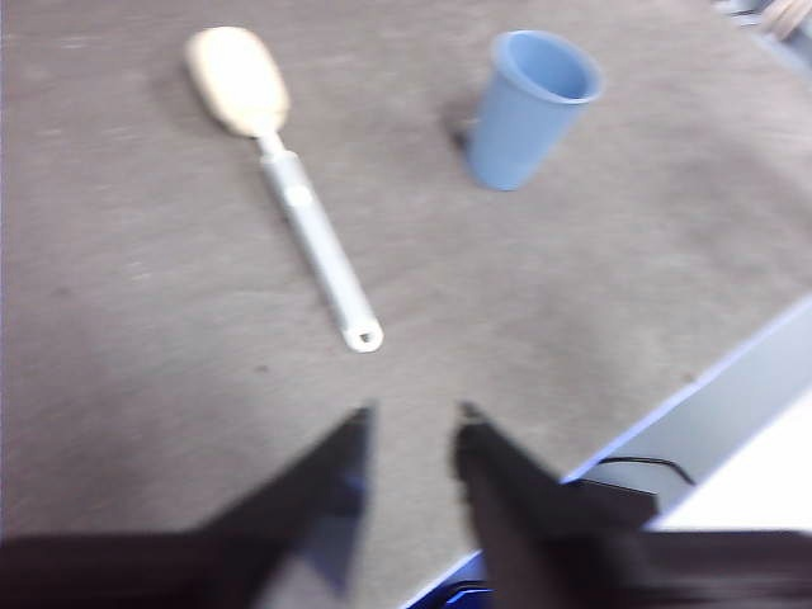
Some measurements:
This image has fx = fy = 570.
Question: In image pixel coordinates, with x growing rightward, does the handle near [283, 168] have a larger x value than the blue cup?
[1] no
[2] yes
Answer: 1

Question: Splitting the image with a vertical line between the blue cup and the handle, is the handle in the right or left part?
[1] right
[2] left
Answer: 2

